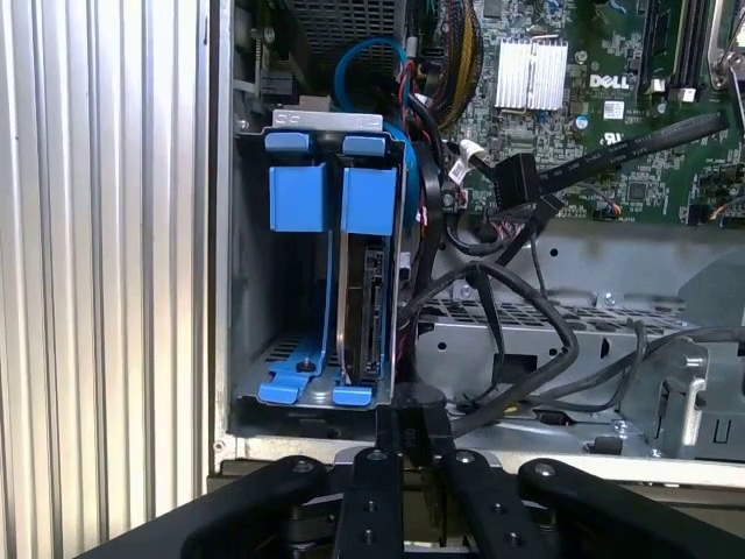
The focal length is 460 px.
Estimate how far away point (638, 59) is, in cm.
29.9
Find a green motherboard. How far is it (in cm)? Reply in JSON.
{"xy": [605, 105], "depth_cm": 30.6}
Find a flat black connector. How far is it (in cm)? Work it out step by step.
Position in the image: (518, 179)
Edge pixels: (511, 157), (519, 204)
Size in the image = √((519 − 511)² + (204 − 157)²) = 48 px
Real size ≈ 1.3 cm
Distance from the camera = focal length × real size / size in the image = 460 × 1.3 / 48 = 12.5 cm
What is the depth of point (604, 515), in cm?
8.8
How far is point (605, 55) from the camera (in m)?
0.302
